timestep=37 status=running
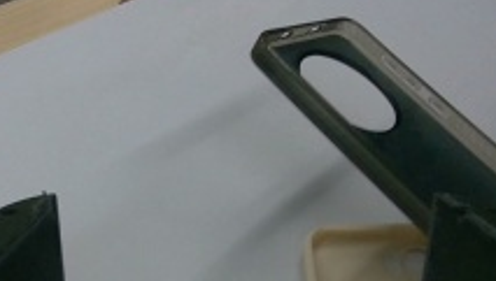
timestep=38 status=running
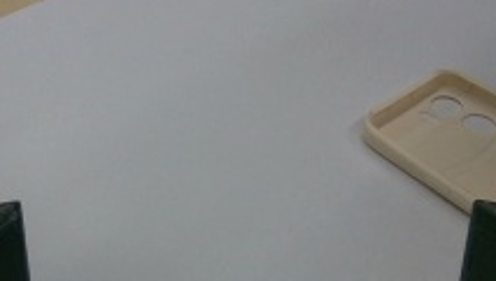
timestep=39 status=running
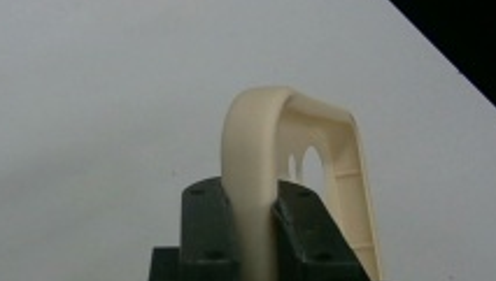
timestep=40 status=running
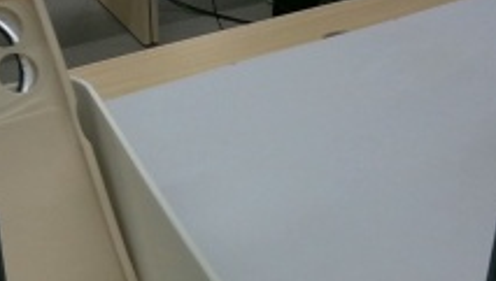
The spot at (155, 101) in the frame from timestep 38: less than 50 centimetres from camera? Yes.
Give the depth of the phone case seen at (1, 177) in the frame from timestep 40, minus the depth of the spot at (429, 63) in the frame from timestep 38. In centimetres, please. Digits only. -13.1
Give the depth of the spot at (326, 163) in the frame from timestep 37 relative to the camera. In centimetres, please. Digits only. 31.5
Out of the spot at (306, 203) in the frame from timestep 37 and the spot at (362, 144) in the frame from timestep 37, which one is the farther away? spot at (306, 203) in the frame from timestep 37
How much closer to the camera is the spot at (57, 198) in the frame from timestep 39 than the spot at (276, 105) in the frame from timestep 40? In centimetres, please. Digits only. 17.5
